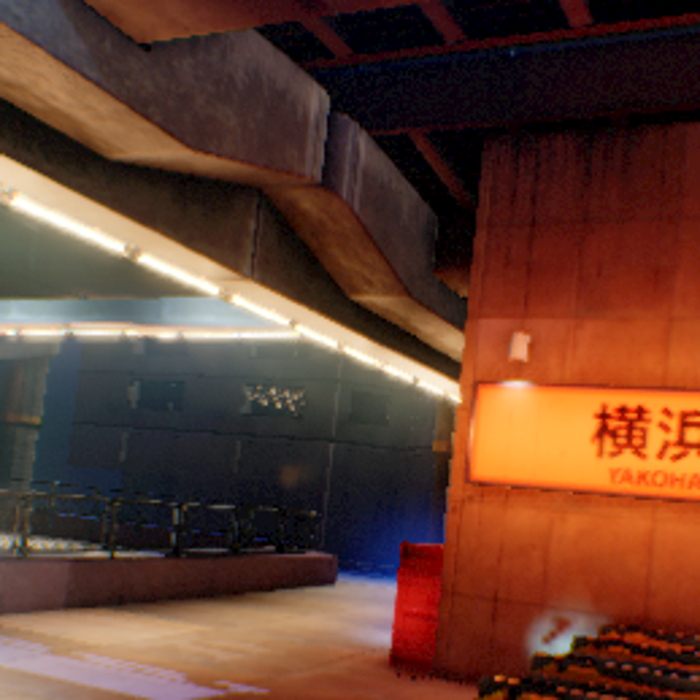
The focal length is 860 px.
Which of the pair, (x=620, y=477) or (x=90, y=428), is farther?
(x=90, y=428)

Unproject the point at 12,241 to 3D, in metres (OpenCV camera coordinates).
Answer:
(-8.98, -2.72, 24.61)

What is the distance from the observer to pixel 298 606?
20215 mm

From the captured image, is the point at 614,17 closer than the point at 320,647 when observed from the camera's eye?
Yes

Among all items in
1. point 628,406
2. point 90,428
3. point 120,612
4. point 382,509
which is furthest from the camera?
point 90,428

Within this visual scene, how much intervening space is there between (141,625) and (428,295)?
342 inches

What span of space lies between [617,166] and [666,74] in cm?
158

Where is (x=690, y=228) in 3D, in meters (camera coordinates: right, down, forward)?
(5.14, -1.77, 12.92)

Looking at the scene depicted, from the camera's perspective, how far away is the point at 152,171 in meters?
13.0

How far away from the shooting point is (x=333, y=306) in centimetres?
1776

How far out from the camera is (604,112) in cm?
1402

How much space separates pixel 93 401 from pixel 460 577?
40386 mm

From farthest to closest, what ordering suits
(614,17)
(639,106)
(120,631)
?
(120,631) > (639,106) > (614,17)

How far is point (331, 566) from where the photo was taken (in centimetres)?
2601

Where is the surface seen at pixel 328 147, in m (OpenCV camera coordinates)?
(-0.30, -3.29, 15.09)

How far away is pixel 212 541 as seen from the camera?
106 ft

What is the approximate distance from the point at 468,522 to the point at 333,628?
525 cm

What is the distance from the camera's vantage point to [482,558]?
13281mm

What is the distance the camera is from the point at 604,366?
1306 centimetres

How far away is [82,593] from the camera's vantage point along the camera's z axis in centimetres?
1706

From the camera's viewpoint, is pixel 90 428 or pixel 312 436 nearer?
pixel 312 436

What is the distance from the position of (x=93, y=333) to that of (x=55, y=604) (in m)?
16.2

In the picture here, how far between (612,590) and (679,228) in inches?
218
